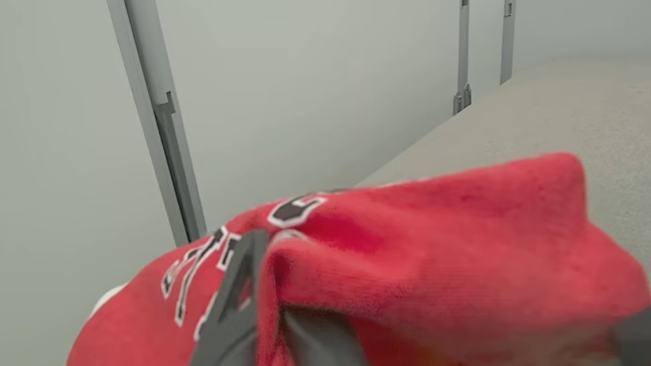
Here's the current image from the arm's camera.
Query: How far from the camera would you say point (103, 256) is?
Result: It's roughly 694 mm from the lens.
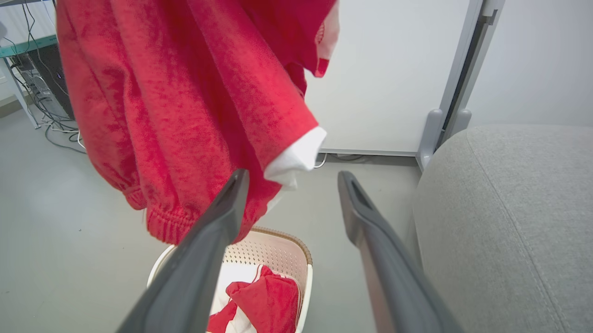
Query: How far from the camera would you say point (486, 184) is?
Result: It's roughly 310 mm from the lens.
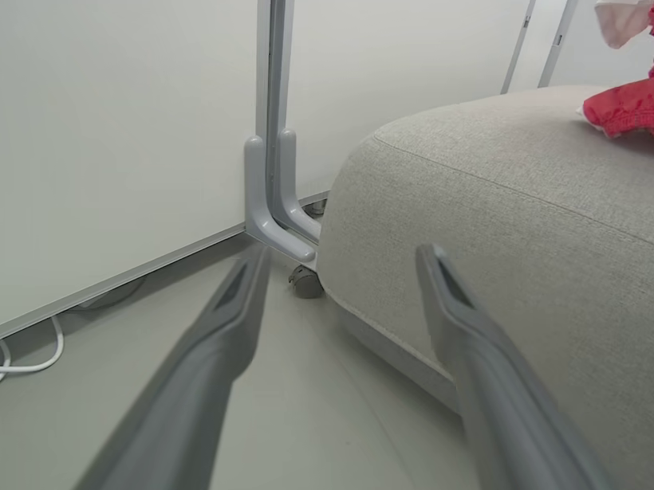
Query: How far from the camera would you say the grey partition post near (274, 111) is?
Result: It's roughly 681 mm from the lens.
